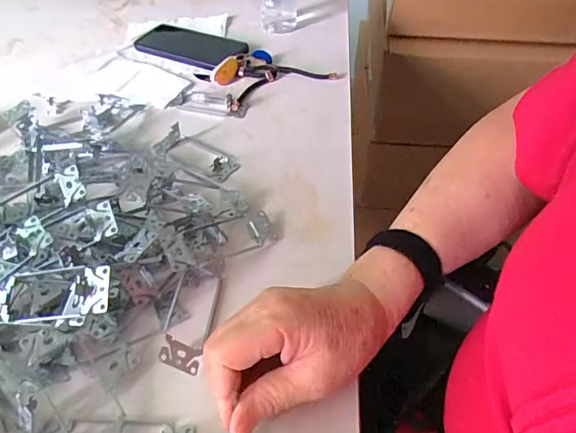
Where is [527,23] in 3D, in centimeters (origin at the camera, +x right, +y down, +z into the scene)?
(41.9, -33.7, 78.6)

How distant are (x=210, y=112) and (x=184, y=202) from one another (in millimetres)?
163

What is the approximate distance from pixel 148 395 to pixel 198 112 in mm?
345

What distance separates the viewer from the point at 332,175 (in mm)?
472

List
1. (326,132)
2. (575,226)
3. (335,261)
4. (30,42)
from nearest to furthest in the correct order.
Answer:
(575,226), (335,261), (326,132), (30,42)

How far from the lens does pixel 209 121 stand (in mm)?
539

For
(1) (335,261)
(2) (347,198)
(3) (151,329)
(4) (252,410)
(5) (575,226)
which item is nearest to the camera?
(5) (575,226)

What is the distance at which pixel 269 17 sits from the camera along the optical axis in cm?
67.0

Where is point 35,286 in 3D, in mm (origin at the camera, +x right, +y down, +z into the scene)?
(-200, 55, 345)

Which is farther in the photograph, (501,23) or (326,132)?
(501,23)

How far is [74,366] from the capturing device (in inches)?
13.08

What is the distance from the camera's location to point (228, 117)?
0.54m

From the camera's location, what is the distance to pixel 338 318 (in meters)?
0.29

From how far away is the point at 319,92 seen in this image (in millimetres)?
577

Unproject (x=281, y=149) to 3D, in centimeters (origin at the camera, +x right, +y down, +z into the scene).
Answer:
(-0.7, -7.6, 49.9)

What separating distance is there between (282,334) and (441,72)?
2.359 feet

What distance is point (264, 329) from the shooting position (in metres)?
0.28

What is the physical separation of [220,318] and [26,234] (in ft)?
0.55

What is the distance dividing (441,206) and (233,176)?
219mm

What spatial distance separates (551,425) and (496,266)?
0.22 meters

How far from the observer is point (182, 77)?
59.9cm

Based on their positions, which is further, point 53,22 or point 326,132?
point 53,22

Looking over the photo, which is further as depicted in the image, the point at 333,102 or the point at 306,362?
the point at 333,102
